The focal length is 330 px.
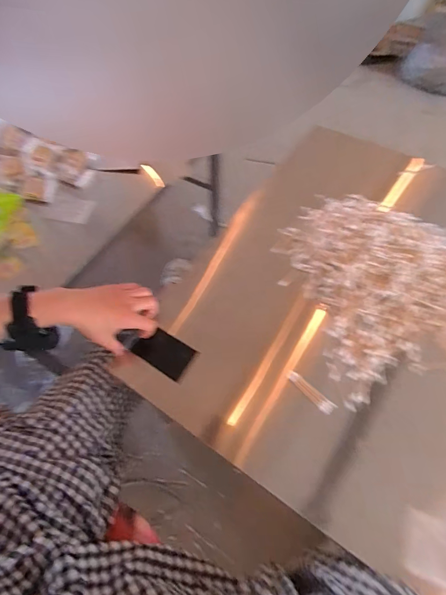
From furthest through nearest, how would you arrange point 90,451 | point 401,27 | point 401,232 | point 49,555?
point 401,27, point 401,232, point 90,451, point 49,555

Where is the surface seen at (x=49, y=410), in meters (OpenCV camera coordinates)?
(-0.267, 0.170, 0.500)

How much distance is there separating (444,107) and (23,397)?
2252 millimetres

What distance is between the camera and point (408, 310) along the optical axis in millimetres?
580

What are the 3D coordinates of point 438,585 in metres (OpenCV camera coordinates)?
(0.248, 0.332, 0.413)

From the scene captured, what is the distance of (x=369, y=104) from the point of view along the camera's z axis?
5.643 feet

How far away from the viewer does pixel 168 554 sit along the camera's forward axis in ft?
1.47

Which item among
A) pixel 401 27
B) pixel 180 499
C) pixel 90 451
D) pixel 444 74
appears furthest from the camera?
pixel 401 27

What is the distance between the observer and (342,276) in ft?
1.90

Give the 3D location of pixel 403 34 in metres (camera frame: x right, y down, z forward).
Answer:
(1.115, -1.642, 2.081)

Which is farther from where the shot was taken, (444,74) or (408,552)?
(444,74)

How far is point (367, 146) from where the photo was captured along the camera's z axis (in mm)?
883

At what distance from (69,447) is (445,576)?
49.9 cm

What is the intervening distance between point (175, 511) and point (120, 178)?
84.6cm

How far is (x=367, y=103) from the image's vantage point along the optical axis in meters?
1.72

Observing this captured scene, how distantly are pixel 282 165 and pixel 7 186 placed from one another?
2.448 ft

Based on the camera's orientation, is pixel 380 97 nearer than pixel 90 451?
No

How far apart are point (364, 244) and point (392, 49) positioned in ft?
7.81

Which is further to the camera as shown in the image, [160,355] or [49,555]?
[160,355]

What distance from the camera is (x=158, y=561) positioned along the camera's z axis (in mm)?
434

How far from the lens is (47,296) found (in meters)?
0.43

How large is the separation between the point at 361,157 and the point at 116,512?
96.0cm

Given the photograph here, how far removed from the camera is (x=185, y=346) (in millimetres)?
565
